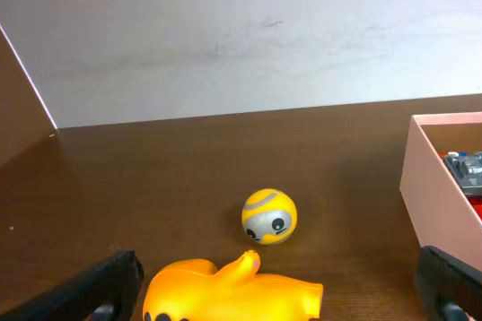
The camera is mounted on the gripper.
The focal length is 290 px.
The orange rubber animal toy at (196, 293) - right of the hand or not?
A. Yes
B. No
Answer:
B
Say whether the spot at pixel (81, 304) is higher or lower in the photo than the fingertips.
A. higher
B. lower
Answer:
B
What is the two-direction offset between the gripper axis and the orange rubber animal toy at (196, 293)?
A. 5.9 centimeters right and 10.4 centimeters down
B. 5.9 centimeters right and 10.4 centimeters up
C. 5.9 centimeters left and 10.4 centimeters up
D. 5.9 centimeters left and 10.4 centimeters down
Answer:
D
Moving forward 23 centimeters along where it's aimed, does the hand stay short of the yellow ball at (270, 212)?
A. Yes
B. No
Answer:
B
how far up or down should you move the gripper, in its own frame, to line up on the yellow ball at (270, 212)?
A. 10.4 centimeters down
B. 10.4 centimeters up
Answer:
A
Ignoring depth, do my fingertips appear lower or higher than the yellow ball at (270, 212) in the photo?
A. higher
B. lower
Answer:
B
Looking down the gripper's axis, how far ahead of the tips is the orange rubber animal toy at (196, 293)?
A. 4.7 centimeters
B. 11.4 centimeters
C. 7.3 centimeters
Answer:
C
